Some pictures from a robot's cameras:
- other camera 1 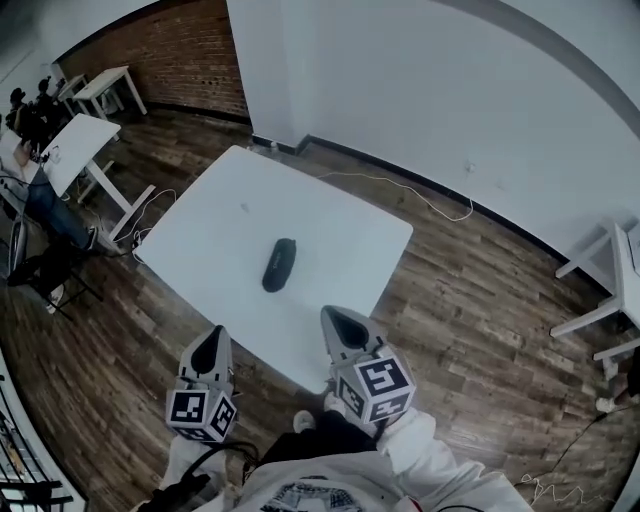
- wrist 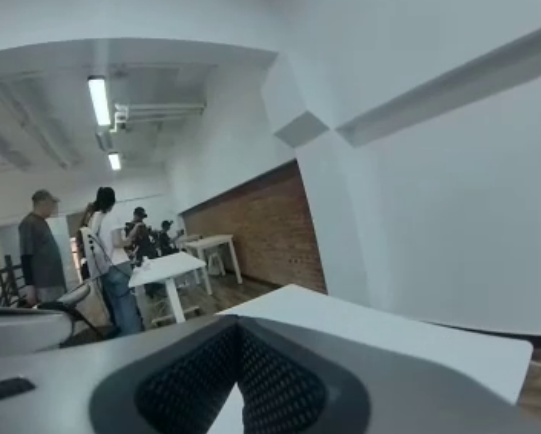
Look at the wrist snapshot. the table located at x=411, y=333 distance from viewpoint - 0.45 m.
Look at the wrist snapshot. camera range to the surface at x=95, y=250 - 1.53 m.
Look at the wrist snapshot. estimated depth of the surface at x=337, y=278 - 1.62 m.
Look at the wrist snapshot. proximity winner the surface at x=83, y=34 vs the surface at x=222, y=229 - The surface at x=83, y=34.
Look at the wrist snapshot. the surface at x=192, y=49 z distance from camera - 1.11 m.
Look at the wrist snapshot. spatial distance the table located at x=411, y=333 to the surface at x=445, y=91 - 1.17 m.
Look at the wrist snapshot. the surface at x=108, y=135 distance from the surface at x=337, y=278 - 3.54 m.
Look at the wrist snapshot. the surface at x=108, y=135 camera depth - 2.82 m.
